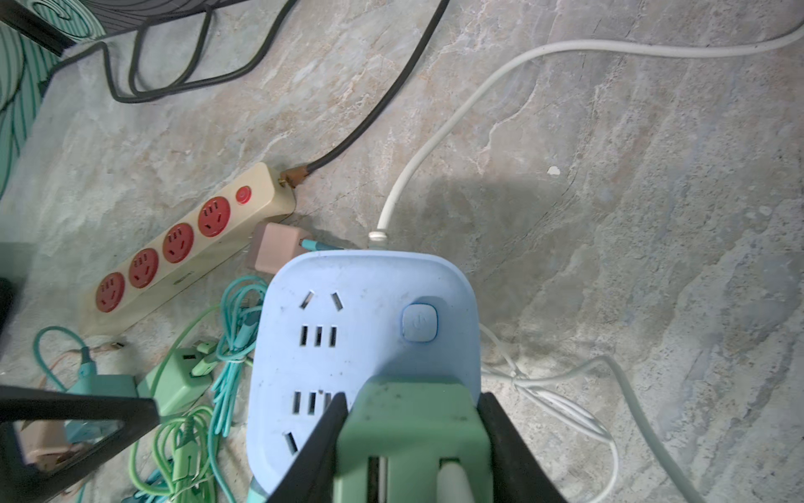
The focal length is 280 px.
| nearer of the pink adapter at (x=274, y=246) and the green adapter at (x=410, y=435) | the green adapter |
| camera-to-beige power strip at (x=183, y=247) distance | 263 millimeters |
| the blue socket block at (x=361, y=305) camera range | 120 millimeters |
